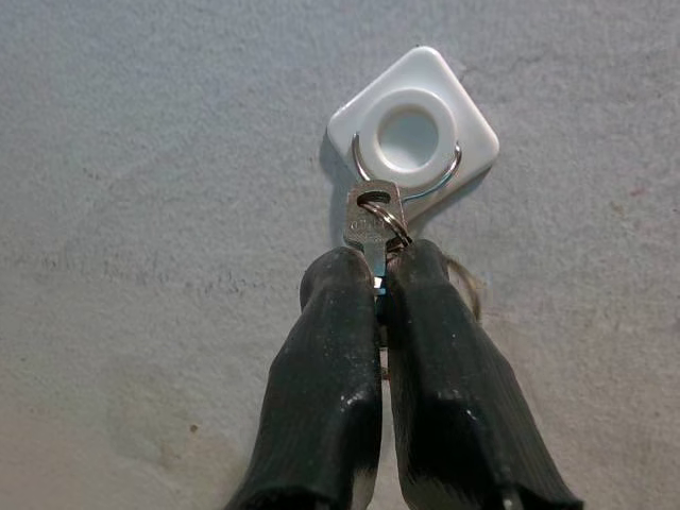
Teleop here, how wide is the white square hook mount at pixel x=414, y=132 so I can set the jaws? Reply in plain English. 3.9 centimetres
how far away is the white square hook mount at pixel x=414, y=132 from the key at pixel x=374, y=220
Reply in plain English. My estimate is 3.1 centimetres.
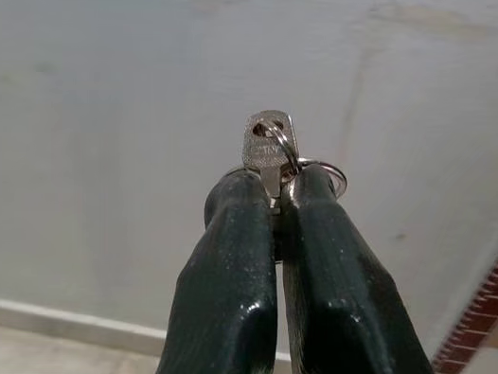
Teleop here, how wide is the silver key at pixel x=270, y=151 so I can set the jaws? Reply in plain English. 1.4 centimetres
